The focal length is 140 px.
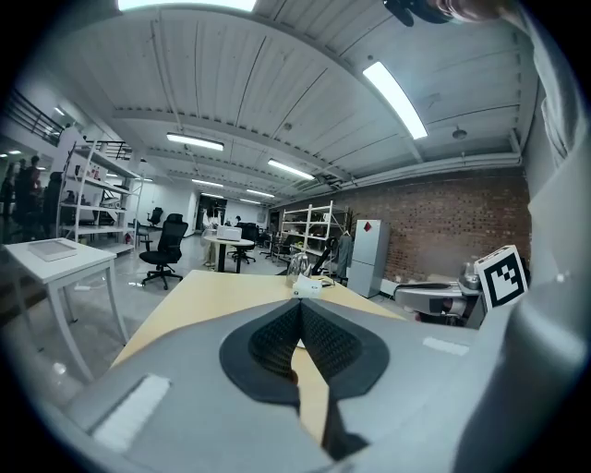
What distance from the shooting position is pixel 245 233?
398.8 centimetres

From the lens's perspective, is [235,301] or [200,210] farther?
[200,210]

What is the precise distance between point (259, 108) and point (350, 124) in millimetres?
1440

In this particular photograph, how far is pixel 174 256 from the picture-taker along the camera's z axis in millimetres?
1710

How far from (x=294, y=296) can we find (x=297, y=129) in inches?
102.63

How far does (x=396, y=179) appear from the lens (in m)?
2.52

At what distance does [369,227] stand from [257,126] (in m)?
2.81

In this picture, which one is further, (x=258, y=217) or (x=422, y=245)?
(x=258, y=217)

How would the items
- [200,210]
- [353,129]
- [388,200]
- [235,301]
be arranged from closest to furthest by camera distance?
[235,301]
[353,129]
[388,200]
[200,210]

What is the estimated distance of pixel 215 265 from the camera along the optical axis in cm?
273.9

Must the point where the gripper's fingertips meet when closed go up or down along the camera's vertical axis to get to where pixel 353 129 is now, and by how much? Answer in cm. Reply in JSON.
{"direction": "up", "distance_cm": 177.0}

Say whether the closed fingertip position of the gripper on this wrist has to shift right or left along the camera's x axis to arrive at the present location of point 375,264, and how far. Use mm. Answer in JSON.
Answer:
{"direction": "right", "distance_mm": 1431}

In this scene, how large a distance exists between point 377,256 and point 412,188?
5.151 ft

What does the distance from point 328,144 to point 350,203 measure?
176.5 centimetres

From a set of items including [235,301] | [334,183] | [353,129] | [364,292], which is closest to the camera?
[235,301]

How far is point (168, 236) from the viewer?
5.852ft

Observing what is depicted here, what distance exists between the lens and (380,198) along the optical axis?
2915 millimetres

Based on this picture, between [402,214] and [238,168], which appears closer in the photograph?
[402,214]

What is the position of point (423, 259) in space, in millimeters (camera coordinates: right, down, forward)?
(2294, 471, 2030)

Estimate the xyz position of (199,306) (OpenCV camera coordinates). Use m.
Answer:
(-0.374, 0.279, 0.435)

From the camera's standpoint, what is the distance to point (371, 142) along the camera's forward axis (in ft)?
6.92

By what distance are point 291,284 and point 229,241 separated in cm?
197.6

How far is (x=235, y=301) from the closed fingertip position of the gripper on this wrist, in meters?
0.56

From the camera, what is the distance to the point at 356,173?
3.40m

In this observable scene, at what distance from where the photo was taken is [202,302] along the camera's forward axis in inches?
18.28

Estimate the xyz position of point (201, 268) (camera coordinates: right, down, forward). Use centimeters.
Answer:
(-205.3, 74.8, 260.4)

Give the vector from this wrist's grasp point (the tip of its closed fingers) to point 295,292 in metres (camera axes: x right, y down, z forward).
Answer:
(-0.022, 0.236, 0.545)
